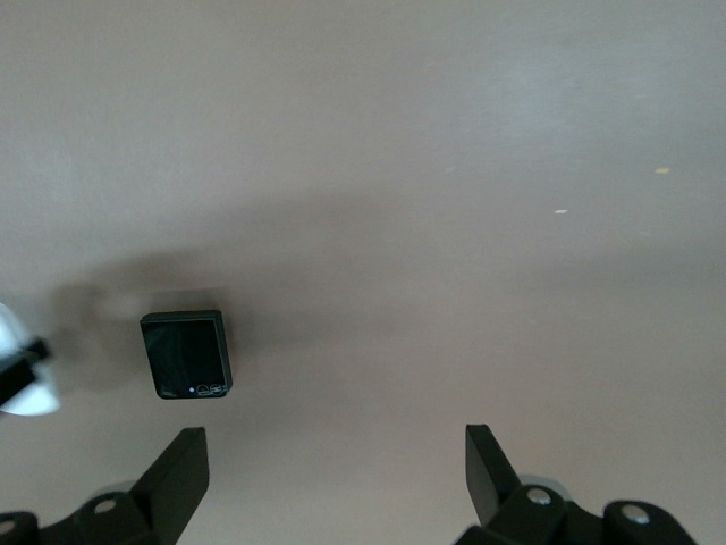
**Question:** Do you know how wide the phone is? Roughly is fine.
**Answer:** A grasp on the phone requires a jaw opening of about 0.07 m.

**Question:** Tell me the distance between the phone at pixel column 187, row 355 and the mouse at pixel column 24, row 379. Roughly is fine.
**Answer:** The phone and the mouse sit about 0.15 m from each other.

**Question:** Give the depth of the phone relative to the camera. Roughly is fine.
**Answer:** From the look of it, the phone is 0.40 m from the camera.

